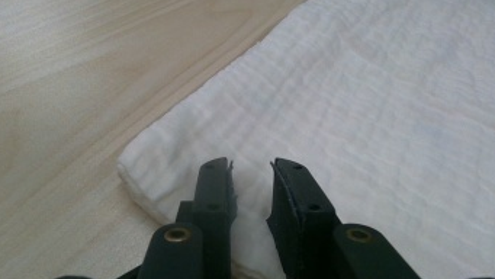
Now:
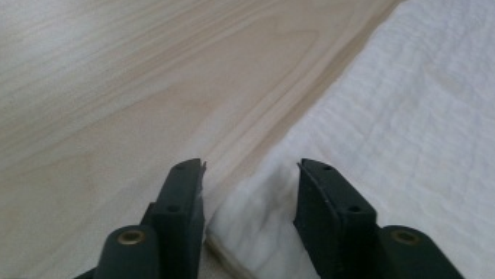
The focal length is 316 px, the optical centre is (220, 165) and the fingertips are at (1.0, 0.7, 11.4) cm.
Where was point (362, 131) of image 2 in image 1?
[273, 83]
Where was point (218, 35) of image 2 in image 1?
[155, 13]
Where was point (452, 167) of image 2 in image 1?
[359, 119]
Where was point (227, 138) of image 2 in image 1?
[152, 100]
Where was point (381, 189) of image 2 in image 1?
[289, 134]
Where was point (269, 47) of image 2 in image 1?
[203, 23]
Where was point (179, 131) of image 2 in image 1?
[106, 93]
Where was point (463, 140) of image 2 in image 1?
[374, 96]
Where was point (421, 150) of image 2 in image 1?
[331, 103]
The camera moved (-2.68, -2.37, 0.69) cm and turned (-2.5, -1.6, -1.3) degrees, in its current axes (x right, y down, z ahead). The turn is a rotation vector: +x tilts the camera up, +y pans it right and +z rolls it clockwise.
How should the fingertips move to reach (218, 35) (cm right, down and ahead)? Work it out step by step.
Match in image 1: (155, 13)
Lens distortion: small
Corrected for the turn = (155, 13) rotated by (2.5, 1.6, 1.3) degrees = (166, -5)
Disparity in x = 166 − 218 = -52 px
Pixels from centre = 166 − 220 = -54 px
Depth = (focal length × move right − pixels from centre × move ahead) / disparity = (316 × (-2.68) − (-54) × 0.69) / (-52) = (-846.88 − (-37.26)) / (-52) = -809.62 / (-52) = 15.6 cm
Right of the camera = (x − centre x) × depth / focal length = (218 − 220) × 15.6 / 316 = -0.1 cm
Down from the camera = (y − centre y) × depth / focal length = (35 − 165) × 15.6 / 316 = -6.4 cm
Offset = (right, down, depth) − fingertips = (-0.1, -6.4, 15.6) − (1.0, 0.7, 11.4) = (-1.1, -7.1, 4.2) cm
Is that point where the fingertips would close? no
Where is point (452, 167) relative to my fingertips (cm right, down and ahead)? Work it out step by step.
Match in image 1: (359, 119)
Lens distortion: small
Corrected for the turn = (359, 119) rotated by (2.5, 1.6, 1.3) degrees = (372, 107)
Disparity in x = 372 − 452 = -80 px
Pixels from centre = 372 − 220 = 152 px
Depth = (focal length × move right − pixels from centre × move ahead) / disparity = (316 × (-2.68) − 152 × 0.69) / (-80) = (-846.88 − 104.88) / (-80) = -951.76 / (-80) = 11.9 cm
Right of the camera = (x − centre x) × depth / focal length = (452 − 220) × 11.9 / 316 = 8.7 cm
Down from the camera = (y − centre y) × depth / focal length = (167 − 165) × 11.9 / 316 = 0.1 cm
Offset = (right, down, depth) − fingertips = (8.7, 0.1, 11.9) − (1.0, 0.7, 11.4) = (7.7, -0.6, 0.5) cm
Is that point where the fingertips would close? no
